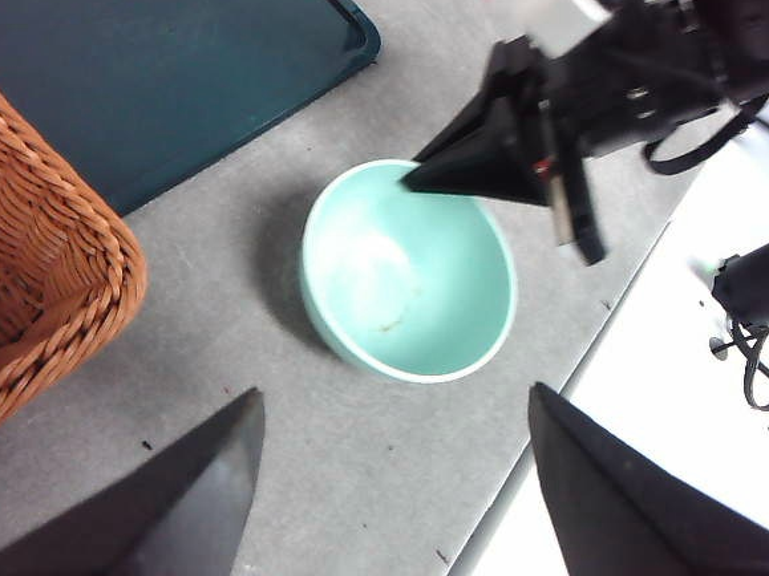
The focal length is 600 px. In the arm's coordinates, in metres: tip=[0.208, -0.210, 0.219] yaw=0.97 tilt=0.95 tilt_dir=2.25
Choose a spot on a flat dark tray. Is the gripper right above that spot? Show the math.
Flat dark tray: pixel (165, 47)
Spot straight below the gripper: (243, 527)
Error right in the image ≈ -0.083 m
Error up in the image ≈ 0.263 m
Image right, in the arm's axes = (cos(yaw), sin(yaw)) = (cos(0.97), sin(0.97)) = (0.565, 0.825)
Image up, in the arm's axes = (-sin(yaw), cos(yaw)) = (-0.825, 0.565)
Move = error right · image right + error up · image up = -0.083 · (0.565, 0.825) + 0.263 · (-0.825, 0.565) = (-0.264, 0.080) m
Goal = tip + move = (0.208, -0.210) + (-0.264, 0.080) = (-0.056, -0.130) m
Length of the move = √((-0.264)² + 0.080²) = 0.276 m
Lined up (within 0.02 m)? 0.276 ≥ 0.02, so no
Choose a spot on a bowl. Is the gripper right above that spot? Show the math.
Bowl: pixel (409, 278)
Spot straight below the gripper: (243, 527)
Error right in the image ≈ 0.081 m
Error up in the image ≈ 0.142 m
Image right, in the arm's axes = (cos(yaw), sin(yaw)) = (cos(0.97), sin(0.97)) = (0.565, 0.825)
Image up, in the arm's axes = (-sin(yaw), cos(yaw)) = (-0.825, 0.565)
Move = error right · image right + error up · image up = 0.081 · (0.565, 0.825) + 0.142 · (-0.825, 0.565) = (-0.071, 0.147) m
Goal = tip + move = (0.208, -0.210) + (-0.071, 0.147) = (0.137, -0.063) m
Length of the move = √((-0.071)² + 0.147²) = 0.163 m
Lined up (within 0.02 m)? 0.163 ≥ 0.02, so no
